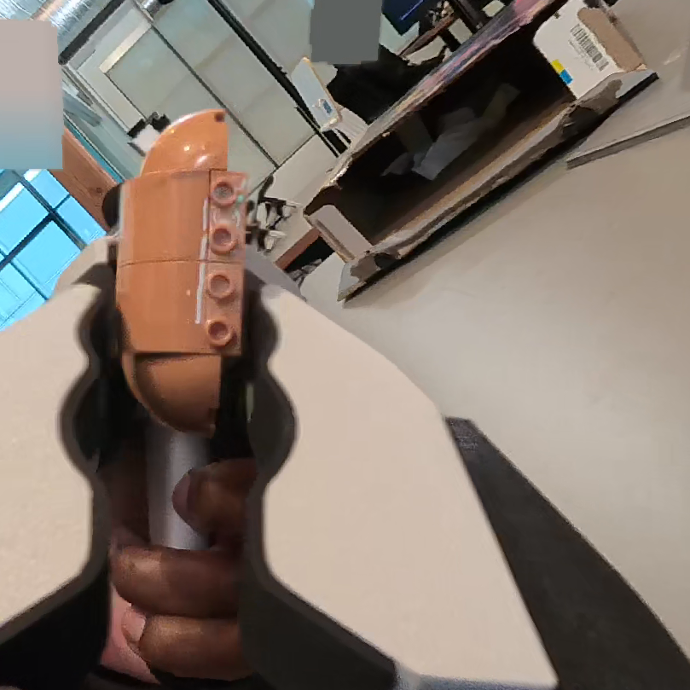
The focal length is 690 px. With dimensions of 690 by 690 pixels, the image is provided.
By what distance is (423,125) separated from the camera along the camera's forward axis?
768 mm

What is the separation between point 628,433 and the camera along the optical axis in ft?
0.77

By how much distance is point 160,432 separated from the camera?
0.731 feet

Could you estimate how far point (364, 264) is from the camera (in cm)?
56.2

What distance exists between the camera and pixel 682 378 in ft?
0.80

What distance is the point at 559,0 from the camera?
21.04 inches

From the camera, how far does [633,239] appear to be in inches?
13.31

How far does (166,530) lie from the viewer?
21.2cm
